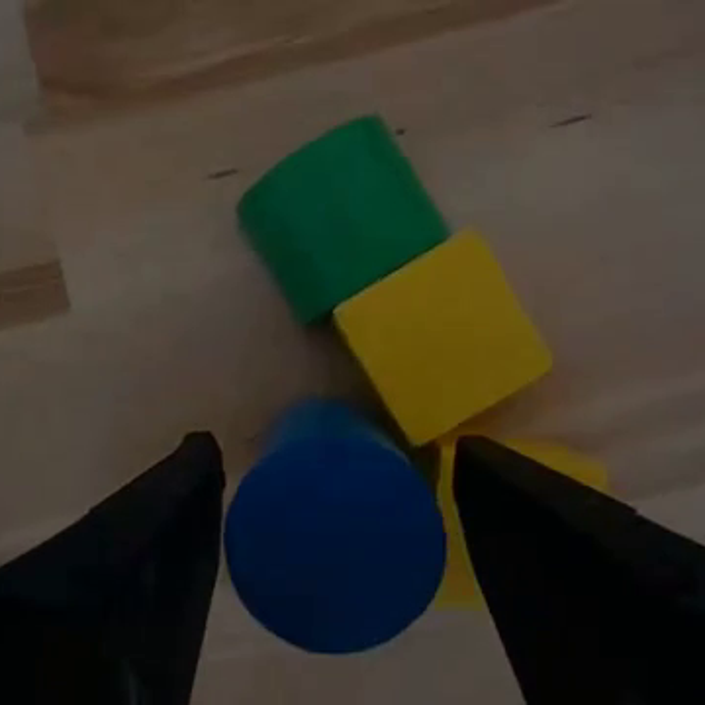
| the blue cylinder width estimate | 1.2 in |
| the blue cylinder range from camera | 3.3 in |
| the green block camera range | 4.4 in |
